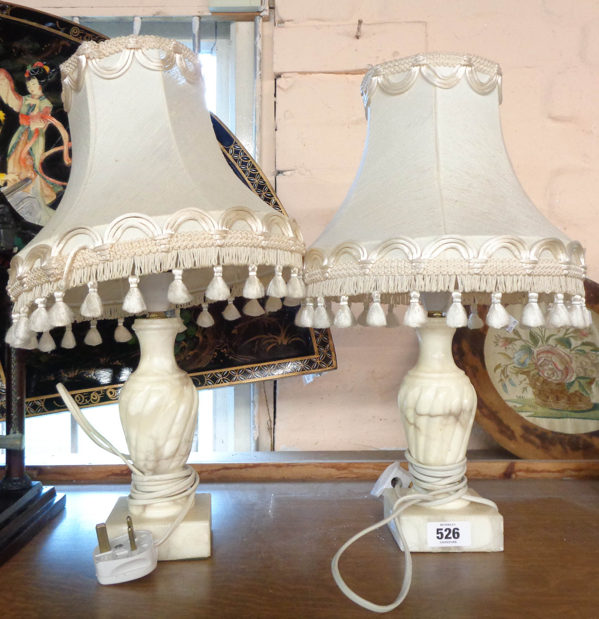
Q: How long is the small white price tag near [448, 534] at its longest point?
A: 1.5 inches, roughly.
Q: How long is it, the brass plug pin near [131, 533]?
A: Probably 1.1 inches.
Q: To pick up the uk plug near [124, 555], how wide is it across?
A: I'd say 2.0 inches.
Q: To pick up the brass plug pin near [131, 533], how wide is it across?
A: 0.2 inches
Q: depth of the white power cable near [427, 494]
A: 25.2 inches.
